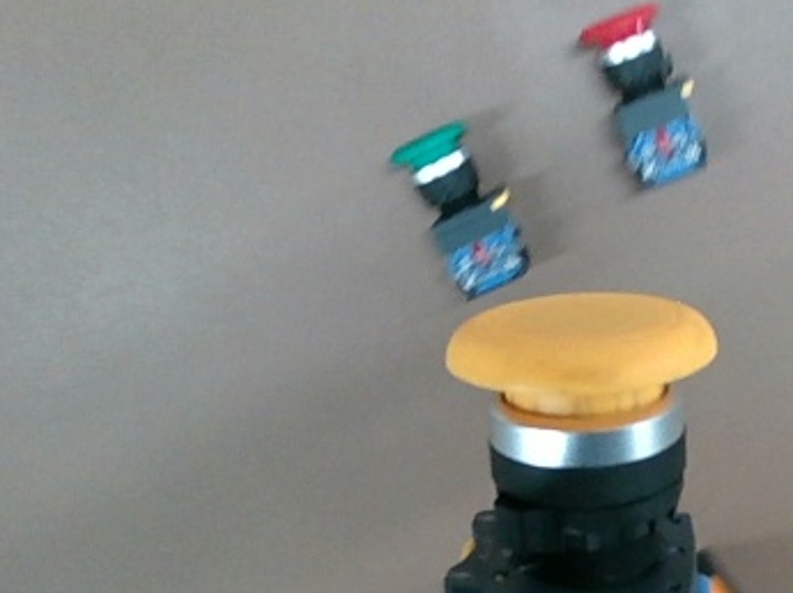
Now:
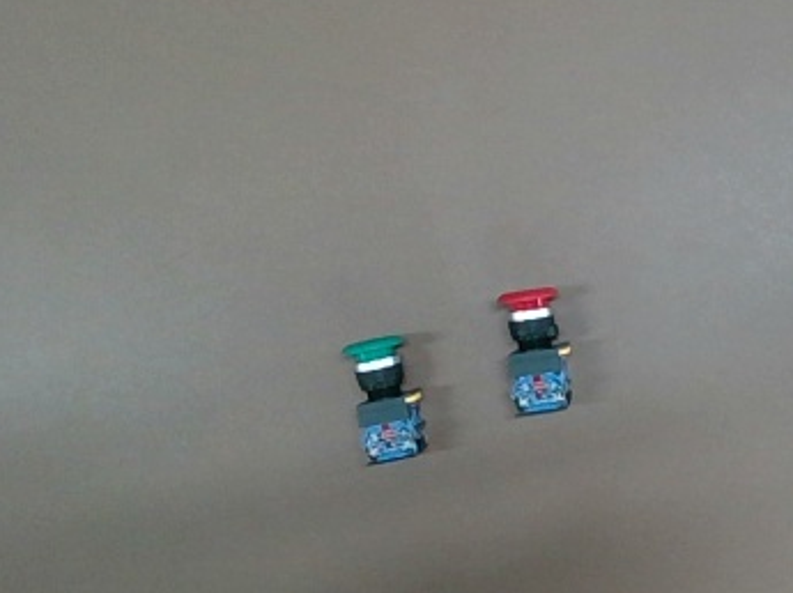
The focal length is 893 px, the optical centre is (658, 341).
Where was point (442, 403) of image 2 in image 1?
[535, 198]
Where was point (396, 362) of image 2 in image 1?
[464, 157]
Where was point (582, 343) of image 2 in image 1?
[705, 72]
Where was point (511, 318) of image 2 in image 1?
[605, 59]
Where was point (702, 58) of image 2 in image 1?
out of view
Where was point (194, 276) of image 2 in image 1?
[160, 109]
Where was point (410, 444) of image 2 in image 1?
[514, 261]
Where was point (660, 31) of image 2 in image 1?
out of view
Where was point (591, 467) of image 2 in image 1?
[748, 235]
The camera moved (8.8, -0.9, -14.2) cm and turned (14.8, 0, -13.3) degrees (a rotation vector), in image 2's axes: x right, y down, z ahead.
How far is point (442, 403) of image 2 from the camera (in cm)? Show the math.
Match in image 1: (535, 198)
Lens distortion: small
With the camera's turn undone = (535, 198) rotated by (-14.8, 0, 13.3) degrees = (546, 404)
Disparity in x = 546 − 442 = 104 px
Pixels from centre = 546 − 658 = -112 px
Depth = (focal length × move right − pixels from centre × move ahead) / disparity = (893 × 8.8 − (-112) × (-14.2)) / 104 = (7858.4 − 1590.4) / 104 = 6268 / 104 = 60.3 cm
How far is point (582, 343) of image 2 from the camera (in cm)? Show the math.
Match in image 1: (705, 72)
Lens distortion: small
With the camera's turn undone = (705, 72) rotated by (-14.8, 0, 13.3) degrees = (735, 325)
Disparity in x = 735 − 582 = 153 px
Pixels from centre = 735 − 658 = 77 px
Depth = (focal length × move right − pixels from centre × move ahead) / disparity = (893 × 8.8 − 77 × (-14.2)) / 153 = (7858.4 − (-1093.4)) / 153 = 8951.8 / 153 = 58.5 cm
